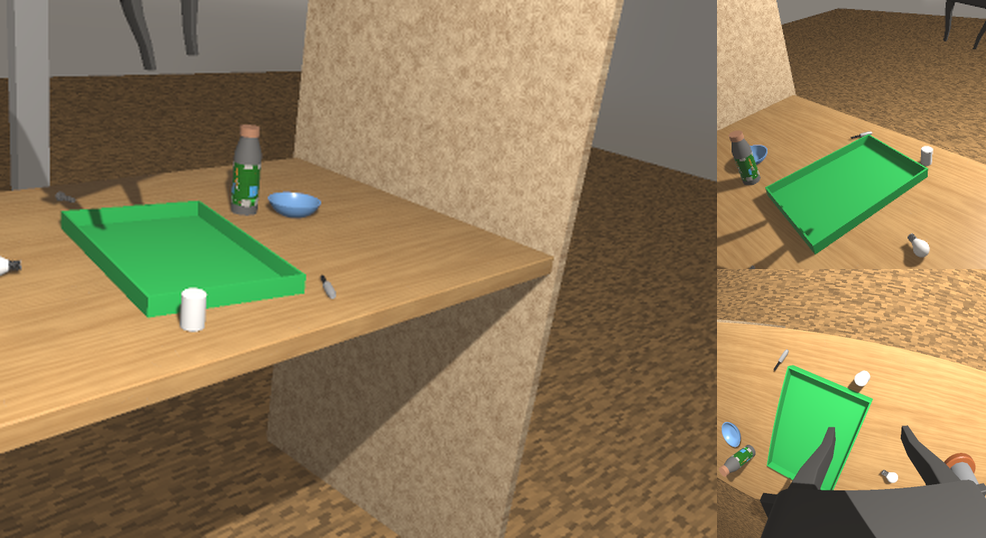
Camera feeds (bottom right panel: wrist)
<question>Taking depth into account, what's the distance between the tray at (812,421) and the plug at (781,358)? Answer in cm.</question>
<answer>17.3 centimetres</answer>
<question>Give me the depth of the plug at (781,358). Answer in cm.</question>
<answer>46.3 centimetres</answer>
<question>From where this photo was taken, how far away is the cylinder at (862,378)? Answer in cm.</question>
<answer>40.2 centimetres</answer>
<question>Tell me the distance from the viewpoint to the bottle at (737,460). Answer in cm.</question>
<answer>50.2 centimetres</answer>
<question>Is point (899,426) less than 20 centimetres away from where the picture was taken?</question>
<answer>no</answer>
<question>which one is more distant the bulb at (890,476) or point (835,279)</question>
<answer>point (835,279)</answer>
<question>The bowl at (731,434) is how far from the camera? Answer in cm.</question>
<answer>58.5 centimetres</answer>
<question>depth of point (926,347) relative to point (760,421), how much more
Answer in cm.</question>
<answer>46.1 centimetres</answer>
